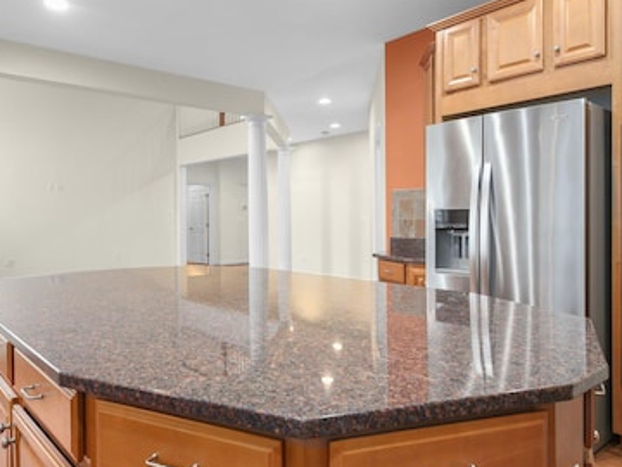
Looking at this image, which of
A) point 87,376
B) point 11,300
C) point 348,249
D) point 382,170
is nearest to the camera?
point 87,376

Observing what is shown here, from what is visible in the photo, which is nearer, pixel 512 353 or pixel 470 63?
pixel 512 353

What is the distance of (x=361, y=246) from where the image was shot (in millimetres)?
8498

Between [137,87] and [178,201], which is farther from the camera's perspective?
[178,201]

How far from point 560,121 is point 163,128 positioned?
8527 millimetres

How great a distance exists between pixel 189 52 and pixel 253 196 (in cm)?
206

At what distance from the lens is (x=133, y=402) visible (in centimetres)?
80

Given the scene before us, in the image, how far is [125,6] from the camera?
10.7ft

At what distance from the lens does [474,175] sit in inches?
102

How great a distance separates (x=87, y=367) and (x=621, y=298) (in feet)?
7.43

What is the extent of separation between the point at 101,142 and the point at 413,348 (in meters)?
8.98

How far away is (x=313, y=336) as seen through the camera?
114 centimetres

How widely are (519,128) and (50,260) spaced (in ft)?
26.9

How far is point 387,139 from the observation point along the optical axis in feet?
13.4

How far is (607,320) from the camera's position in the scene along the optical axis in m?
2.37

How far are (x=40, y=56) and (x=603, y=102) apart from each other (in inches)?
162

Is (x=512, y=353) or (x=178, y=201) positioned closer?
(x=512, y=353)

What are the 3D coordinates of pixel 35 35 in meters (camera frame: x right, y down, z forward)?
(-2.16, -1.55, 3.70)

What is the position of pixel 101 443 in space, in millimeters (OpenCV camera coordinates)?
(-367, 364, 851)

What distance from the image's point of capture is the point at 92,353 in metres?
0.96

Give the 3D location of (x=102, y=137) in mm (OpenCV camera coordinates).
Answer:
(-3842, -1771, 8814)

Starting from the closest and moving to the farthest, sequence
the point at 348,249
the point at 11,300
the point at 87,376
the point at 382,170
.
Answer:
the point at 87,376
the point at 11,300
the point at 382,170
the point at 348,249

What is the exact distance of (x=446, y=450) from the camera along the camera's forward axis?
748 millimetres
